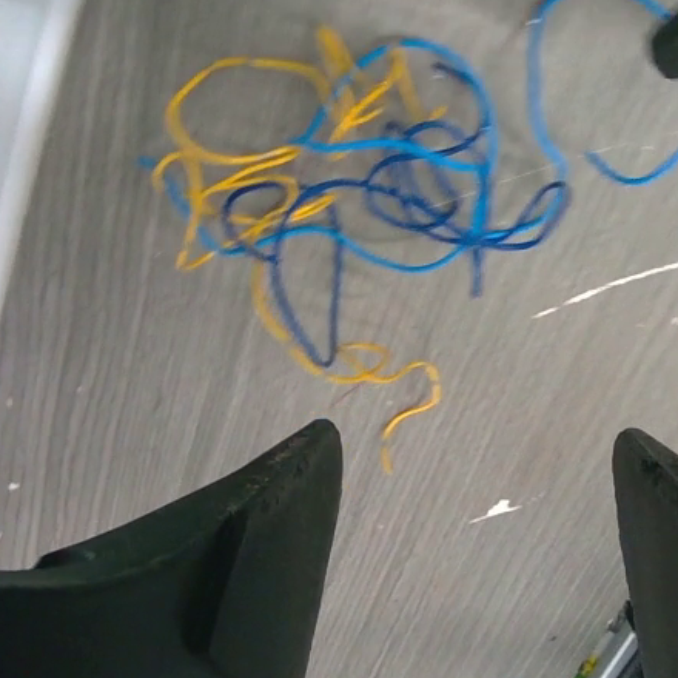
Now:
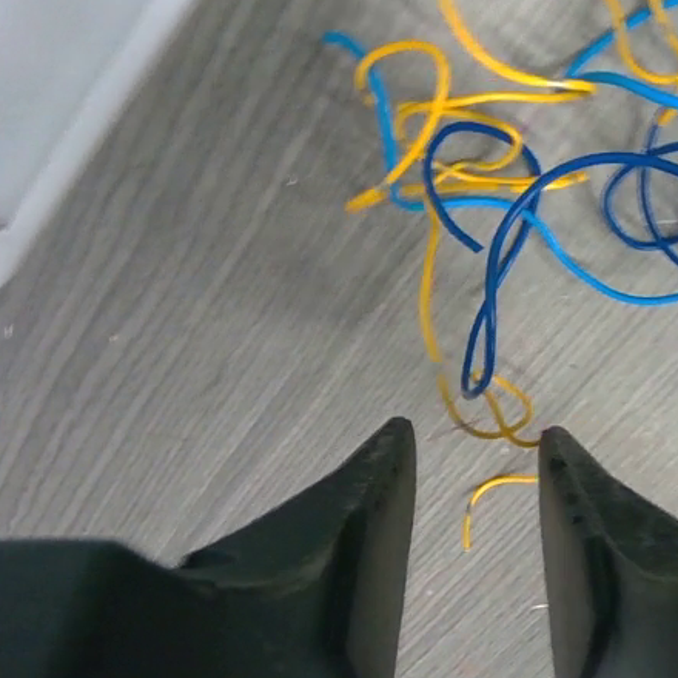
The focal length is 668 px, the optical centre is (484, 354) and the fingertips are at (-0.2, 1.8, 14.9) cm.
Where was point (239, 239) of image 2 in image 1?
[137, 301]
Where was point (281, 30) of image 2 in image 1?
[112, 160]
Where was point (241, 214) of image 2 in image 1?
[132, 284]
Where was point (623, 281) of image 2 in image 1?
[423, 256]
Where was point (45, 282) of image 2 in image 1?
[21, 363]
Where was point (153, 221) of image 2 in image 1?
[76, 304]
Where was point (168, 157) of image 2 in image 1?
[71, 262]
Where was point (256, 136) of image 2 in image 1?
[122, 231]
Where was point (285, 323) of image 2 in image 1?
[190, 349]
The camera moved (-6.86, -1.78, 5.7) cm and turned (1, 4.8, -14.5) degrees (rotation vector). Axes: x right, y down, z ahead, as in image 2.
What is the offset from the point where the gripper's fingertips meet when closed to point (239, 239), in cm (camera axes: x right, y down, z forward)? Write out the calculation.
Match in image 1: (137, 301)
Lens distortion: small
Without the rotation = (137, 301) rotated by (-1, -4.8, 14.5) degrees = (89, 214)
Shift in x = 89 - 239 = -150 px
Pixels from centre = 89 - 484 = -395 px
Depth = (focal length * move right - pixels from centre * move ahead) / shift = (668 * (-6.86) - (-395) * 5.7) / (-150) = (-4582.48 - (-2251.5)) / (-150) = -2330.98 / (-150) = 15.5 cm
Right of the camera = (x - centre x) * depth / focal length = (239 - 484) * 15.5 / 668 = -5.7 cm
Down from the camera = (y - centre y) * depth / focal length = (239 - 354) * 15.5 / 668 = -2.7 cm
Offset = (right, down, depth) - fingertips = (-5.7, -2.7, 15.5) - (-0.2, 1.8, 14.9) = (-5.5, -4.5, 0.6) cm
Would closing now pinch that exact spot? no
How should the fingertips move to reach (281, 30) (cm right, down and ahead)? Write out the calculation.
Match in image 1: (112, 160)
Lens distortion: small
Without the rotation = (112, 160) rotated by (-1, -4.8, 14.5) degrees = (101, 66)
Shift in x = 101 - 281 = -180 px
Pixels from centre = 101 - 484 = -383 px
Depth = (focal length * move right - pixels from centre * move ahead) / shift = (668 * (-6.86) - (-383) * 5.7) / (-180) = (-4582.48 - (-2183.1)) / (-180) = -2399.38 / (-180) = 13.3 cm
Right of the camera = (x - centre x) * depth / focal length = (281 - 484) * 13.3 / 668 = -4.0 cm
Down from the camera = (y - centre y) * depth / focal length = (30 - 354) * 13.3 / 668 = -6.5 cm
Offset = (right, down, depth) - fingertips = (-4.0, -6.5, 13.3) - (-0.2, 1.8, 14.9) = (-3.8, -8.3, -1.6) cm
Would closing now pinch that exact spot? no
